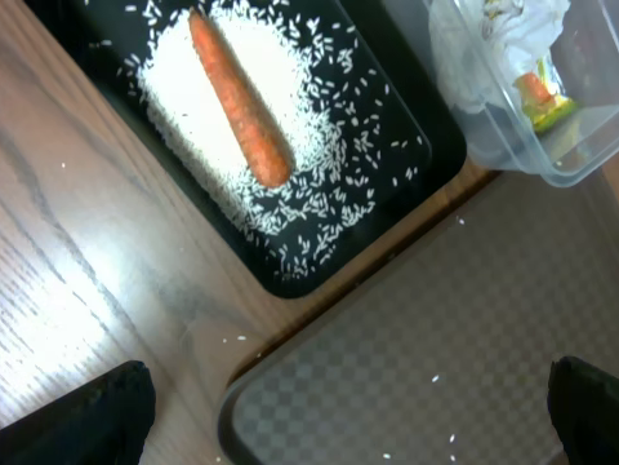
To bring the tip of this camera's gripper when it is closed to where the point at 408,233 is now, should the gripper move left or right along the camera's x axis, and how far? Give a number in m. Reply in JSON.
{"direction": "right", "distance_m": 0.077}

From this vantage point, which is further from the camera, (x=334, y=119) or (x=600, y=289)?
(x=600, y=289)

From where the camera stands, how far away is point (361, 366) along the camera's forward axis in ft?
1.170

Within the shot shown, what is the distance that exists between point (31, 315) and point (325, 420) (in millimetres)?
238

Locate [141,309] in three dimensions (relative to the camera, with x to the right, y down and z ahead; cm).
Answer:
(-12.5, 5.7, 32.5)

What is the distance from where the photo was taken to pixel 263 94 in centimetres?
31.4

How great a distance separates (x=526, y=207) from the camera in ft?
1.200

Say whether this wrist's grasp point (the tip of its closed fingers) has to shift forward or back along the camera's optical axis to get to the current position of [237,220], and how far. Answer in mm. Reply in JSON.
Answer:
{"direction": "forward", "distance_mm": 229}

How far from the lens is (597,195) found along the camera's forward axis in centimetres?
37.6

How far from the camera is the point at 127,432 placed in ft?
0.290

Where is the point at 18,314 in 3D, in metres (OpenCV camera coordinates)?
(-0.204, 0.058, 0.312)

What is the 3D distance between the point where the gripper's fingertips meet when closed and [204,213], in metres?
0.223

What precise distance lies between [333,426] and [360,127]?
25.3 centimetres

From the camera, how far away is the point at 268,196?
1.067 feet

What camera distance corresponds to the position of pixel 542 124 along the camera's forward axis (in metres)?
0.339

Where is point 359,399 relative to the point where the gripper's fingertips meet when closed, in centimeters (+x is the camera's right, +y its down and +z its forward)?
(3.6, 11.1, 26.5)

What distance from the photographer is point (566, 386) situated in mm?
84

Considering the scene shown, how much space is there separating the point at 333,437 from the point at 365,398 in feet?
0.142

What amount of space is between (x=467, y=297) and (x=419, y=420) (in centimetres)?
12.0

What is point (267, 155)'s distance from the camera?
29.7 cm

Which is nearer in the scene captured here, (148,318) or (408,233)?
(148,318)

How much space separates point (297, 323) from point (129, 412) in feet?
0.855

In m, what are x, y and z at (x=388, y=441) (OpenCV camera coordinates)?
(0.072, 0.187, 0.370)

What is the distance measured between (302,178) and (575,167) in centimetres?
19.5
